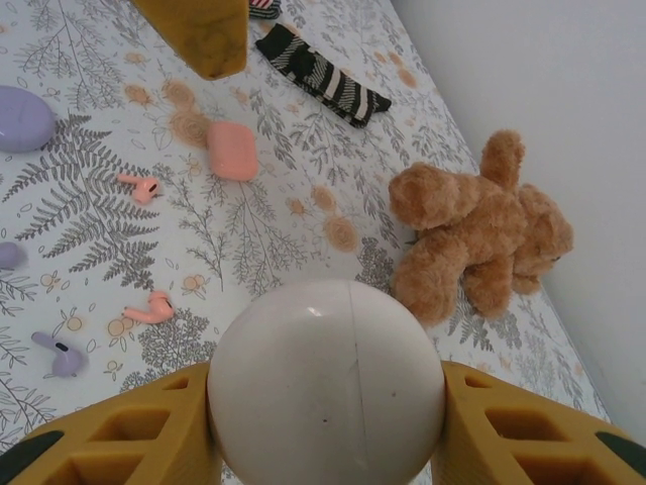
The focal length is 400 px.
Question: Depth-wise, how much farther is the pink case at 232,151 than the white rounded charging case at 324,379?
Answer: 28.4 cm

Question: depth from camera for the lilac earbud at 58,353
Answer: 24.0 cm

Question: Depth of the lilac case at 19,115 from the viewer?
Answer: 27.4 cm

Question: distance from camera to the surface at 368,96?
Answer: 53.2 cm

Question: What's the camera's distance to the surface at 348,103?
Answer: 49.4 cm

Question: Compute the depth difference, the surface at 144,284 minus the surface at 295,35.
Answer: -23.1 cm

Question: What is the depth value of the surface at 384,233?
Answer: 44.4 cm

